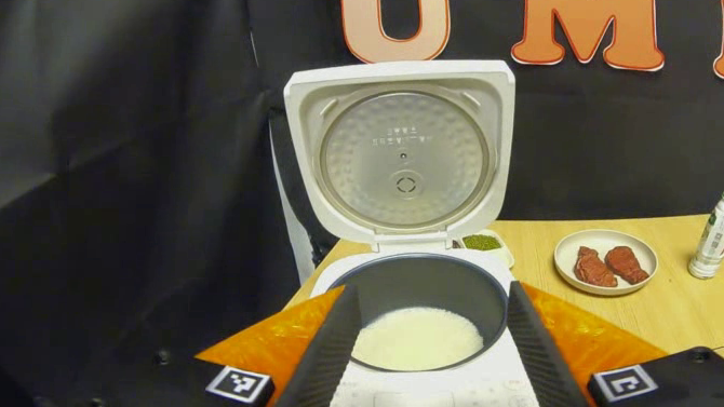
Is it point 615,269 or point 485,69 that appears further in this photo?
point 615,269

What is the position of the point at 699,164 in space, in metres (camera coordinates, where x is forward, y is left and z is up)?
(0.466, -0.703, 0.063)

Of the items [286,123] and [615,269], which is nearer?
[615,269]

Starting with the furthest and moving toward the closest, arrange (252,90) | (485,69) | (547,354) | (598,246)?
(252,90) > (598,246) > (485,69) > (547,354)

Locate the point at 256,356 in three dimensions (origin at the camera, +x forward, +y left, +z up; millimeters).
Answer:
(99, 36, -56)

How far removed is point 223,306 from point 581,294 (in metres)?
0.915

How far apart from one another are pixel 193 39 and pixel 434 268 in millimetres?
782

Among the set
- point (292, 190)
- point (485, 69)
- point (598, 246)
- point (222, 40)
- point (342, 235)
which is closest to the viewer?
point (485, 69)

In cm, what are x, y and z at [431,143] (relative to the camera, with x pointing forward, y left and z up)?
(36.4, -7.5, 7.4)

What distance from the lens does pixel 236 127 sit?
35.94 inches

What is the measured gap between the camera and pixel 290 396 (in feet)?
0.259

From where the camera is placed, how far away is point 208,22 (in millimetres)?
710

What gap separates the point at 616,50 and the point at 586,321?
67.3 centimetres

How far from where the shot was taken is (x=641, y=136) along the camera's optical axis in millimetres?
519

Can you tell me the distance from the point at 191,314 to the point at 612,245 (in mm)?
1009

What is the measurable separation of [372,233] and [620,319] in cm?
41.6

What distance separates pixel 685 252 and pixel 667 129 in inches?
11.82

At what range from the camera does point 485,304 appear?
1.256ft

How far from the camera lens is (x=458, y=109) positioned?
13.01 inches

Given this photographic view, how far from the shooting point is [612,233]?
561 mm

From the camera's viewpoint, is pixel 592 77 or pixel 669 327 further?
pixel 592 77

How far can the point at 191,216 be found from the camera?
0.805 m

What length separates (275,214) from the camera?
1161 millimetres
